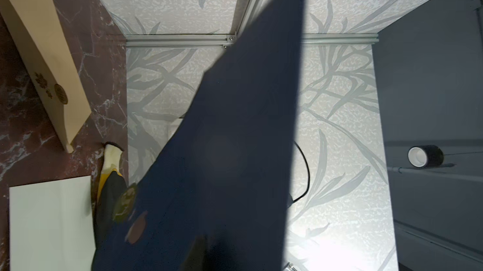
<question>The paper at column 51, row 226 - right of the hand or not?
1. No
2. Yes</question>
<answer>1</answer>
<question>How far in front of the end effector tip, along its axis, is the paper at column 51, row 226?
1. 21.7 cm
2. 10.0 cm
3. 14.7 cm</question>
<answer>3</answer>
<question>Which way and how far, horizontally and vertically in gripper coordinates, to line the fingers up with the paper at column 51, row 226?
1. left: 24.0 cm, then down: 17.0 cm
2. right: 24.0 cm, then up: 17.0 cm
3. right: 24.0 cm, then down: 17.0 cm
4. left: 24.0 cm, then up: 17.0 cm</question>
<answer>1</answer>
